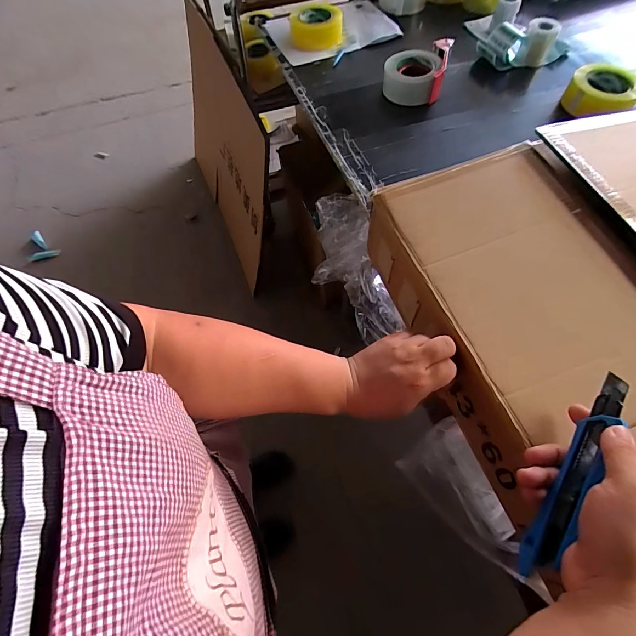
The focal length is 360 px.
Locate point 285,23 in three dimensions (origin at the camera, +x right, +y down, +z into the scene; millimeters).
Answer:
(-81, -746, 903)

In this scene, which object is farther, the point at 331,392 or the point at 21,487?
the point at 331,392

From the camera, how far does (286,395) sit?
0.363 meters

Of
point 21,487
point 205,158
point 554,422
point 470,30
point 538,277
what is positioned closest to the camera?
point 21,487

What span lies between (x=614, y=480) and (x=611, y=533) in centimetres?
3.4

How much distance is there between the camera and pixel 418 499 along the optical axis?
971 mm

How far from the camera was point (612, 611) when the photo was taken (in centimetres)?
20.1

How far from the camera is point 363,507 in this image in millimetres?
1036

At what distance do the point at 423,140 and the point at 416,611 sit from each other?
104.2cm

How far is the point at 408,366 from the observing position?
36.0 centimetres

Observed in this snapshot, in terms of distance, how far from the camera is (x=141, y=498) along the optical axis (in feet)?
0.648

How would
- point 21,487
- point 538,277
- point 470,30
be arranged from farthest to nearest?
point 470,30 > point 538,277 > point 21,487

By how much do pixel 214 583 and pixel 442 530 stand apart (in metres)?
0.838

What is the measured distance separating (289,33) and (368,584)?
4.617ft

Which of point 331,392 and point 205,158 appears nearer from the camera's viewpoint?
point 331,392

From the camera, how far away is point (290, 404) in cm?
37.0

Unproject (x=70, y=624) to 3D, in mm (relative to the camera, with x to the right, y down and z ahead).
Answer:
(-100, 123, 143)

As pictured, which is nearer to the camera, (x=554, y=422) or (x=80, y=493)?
(x=80, y=493)

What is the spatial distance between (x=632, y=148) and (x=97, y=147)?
8.073 feet

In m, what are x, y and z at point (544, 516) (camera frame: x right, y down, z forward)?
(0.178, 0.156, 0.280)

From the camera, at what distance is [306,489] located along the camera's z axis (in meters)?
1.116

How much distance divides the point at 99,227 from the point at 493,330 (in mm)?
1969

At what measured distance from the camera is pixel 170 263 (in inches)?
76.76
